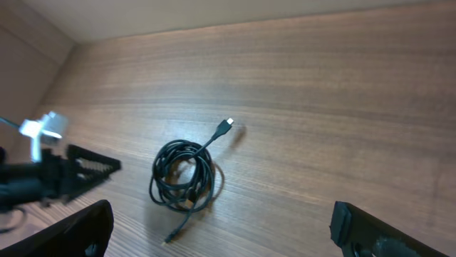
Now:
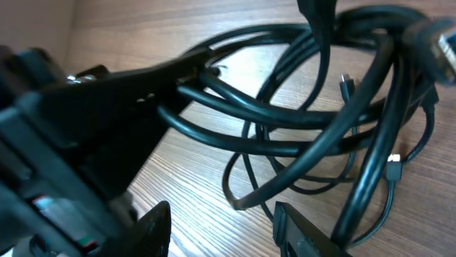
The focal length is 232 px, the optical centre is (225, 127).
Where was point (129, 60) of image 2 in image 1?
[77, 128]
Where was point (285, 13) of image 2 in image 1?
[173, 106]
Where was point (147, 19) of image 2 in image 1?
[97, 103]
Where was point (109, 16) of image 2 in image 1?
[71, 98]
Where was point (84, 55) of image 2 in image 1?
hidden
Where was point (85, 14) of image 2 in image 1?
[53, 96]
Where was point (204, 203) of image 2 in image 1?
hidden
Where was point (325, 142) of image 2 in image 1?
moved
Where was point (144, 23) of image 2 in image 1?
[94, 105]
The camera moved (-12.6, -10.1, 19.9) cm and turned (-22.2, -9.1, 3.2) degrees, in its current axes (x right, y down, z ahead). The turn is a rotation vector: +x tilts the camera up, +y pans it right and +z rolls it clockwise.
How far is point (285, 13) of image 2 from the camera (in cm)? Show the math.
Match in image 1: (173, 106)
Lens distortion: small
Corrected for the turn = (173, 106) rotated by (22.2, 9.1, -3.2) degrees = (203, 11)
Parallax in x = 203 - 285 = -82 px
Pixels from centre = 203 - 225 = -22 px
Depth = (focal length * move right - pixels from centre * move ahead) / parallax = (232 * (-12.6) - (-22) * 19.9) / (-82) = (-2923.2 - (-437.8)) / (-82) = -2485.4 / (-82) = 30.3 cm
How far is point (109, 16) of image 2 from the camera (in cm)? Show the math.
Match in image 1: (71, 98)
Lens distortion: small
Corrected for the turn = (71, 98) rotated by (22.2, 9.1, -3.2) degrees = (101, 13)
Parallax in x = 101 - 109 = -8 px, too small to triangulate
Estimated depth ~ 54.1 cm
